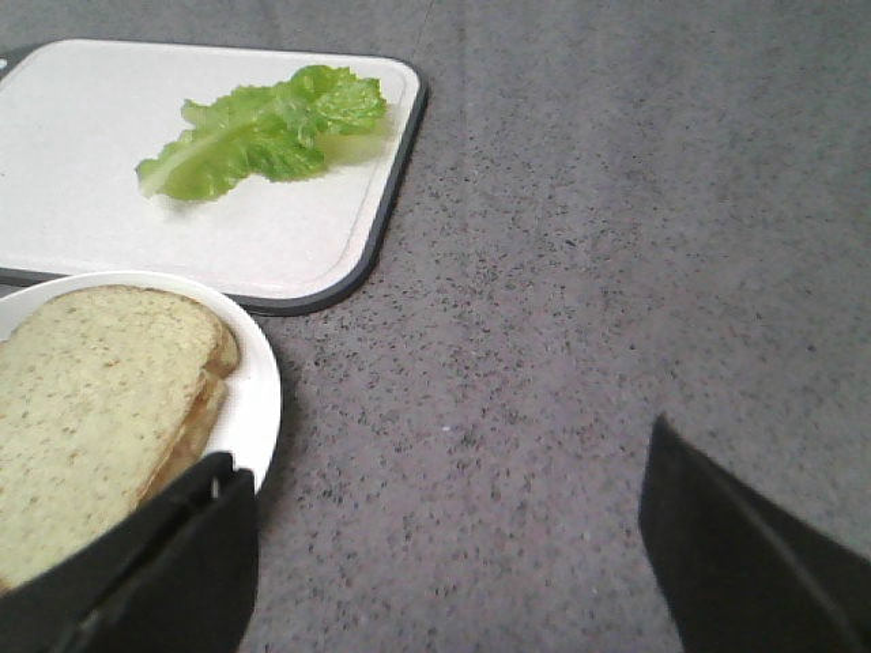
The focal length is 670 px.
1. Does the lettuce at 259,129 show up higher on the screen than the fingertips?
Yes.
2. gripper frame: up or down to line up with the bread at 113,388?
Shift down.
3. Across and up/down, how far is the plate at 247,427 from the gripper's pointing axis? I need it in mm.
It's 81 mm left and 73 mm down in the gripper's frame.
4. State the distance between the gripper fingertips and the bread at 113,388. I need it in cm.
Around 19.7 cm, I'd say.
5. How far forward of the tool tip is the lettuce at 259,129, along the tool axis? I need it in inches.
Something like 12.7 in.
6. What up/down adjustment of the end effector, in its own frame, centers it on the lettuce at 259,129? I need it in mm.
Move 31 mm up.
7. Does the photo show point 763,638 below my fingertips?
Yes.
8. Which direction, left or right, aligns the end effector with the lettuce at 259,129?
I'm going with left.
